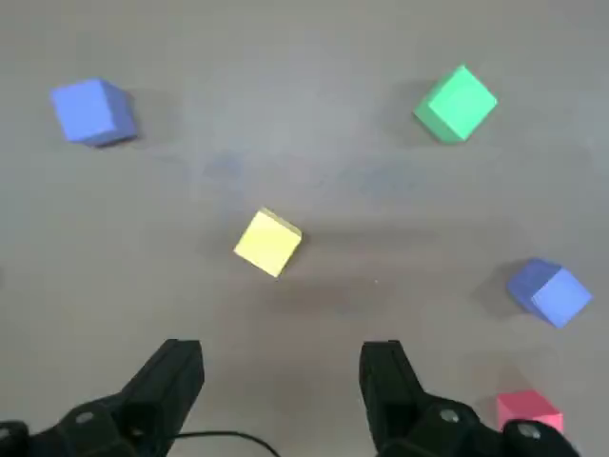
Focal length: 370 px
Operator: Tell me the distance between the camera and the red cube. Round it. Not visible? Then just say "NOT_FOUND".
Robot: 20 inches.
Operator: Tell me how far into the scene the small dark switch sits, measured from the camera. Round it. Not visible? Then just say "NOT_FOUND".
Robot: NOT_FOUND
